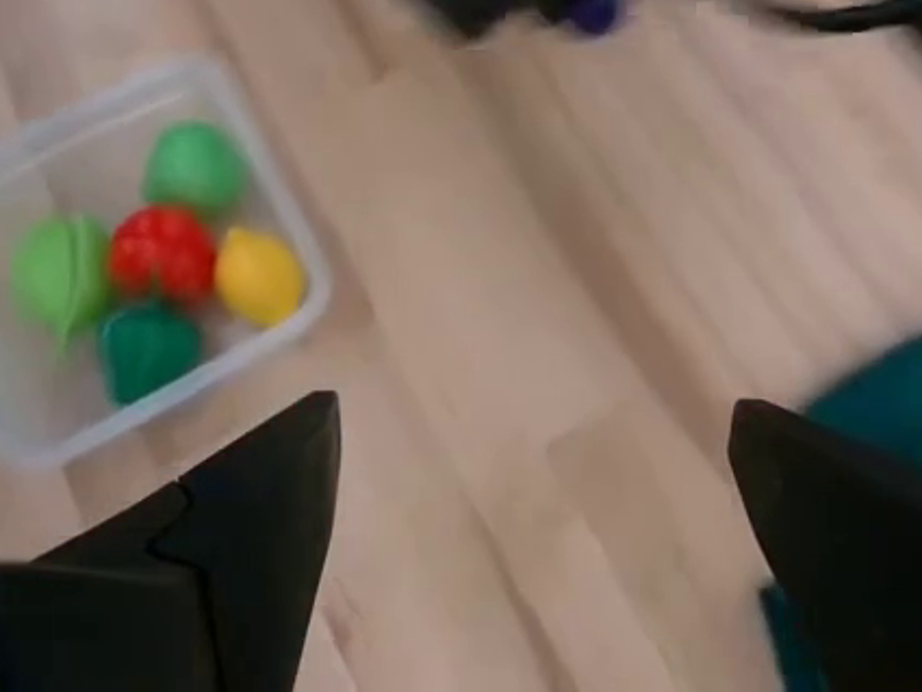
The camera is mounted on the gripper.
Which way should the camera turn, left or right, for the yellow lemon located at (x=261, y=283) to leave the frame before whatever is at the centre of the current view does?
right
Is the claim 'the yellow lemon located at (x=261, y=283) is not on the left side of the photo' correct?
no
